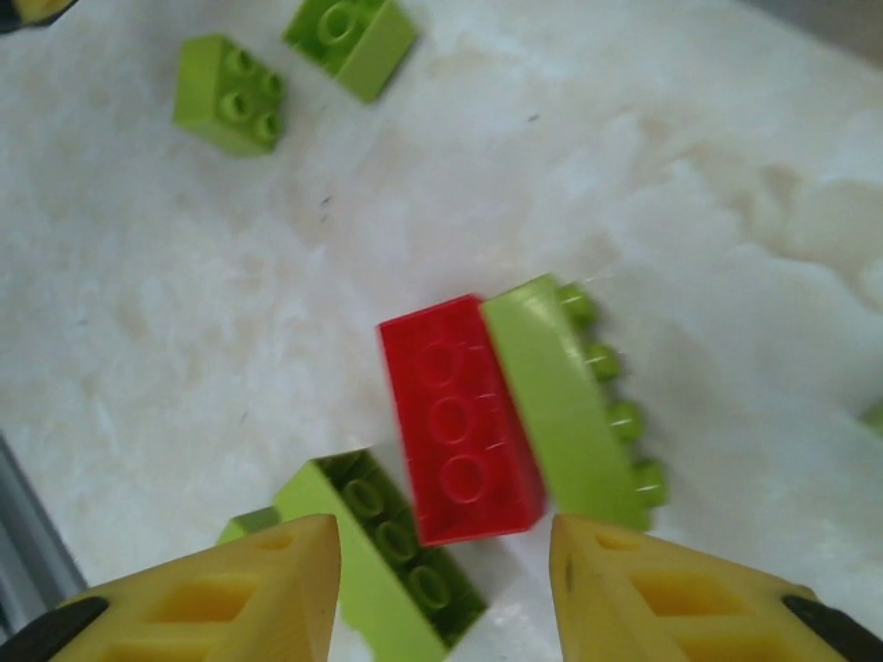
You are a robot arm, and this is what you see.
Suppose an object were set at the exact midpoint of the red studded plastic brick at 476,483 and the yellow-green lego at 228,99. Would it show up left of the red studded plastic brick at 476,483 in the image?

Yes.

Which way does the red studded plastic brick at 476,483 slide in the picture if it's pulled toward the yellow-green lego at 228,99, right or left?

Left.

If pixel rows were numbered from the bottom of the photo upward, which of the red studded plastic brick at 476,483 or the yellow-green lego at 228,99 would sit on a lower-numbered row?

The red studded plastic brick.

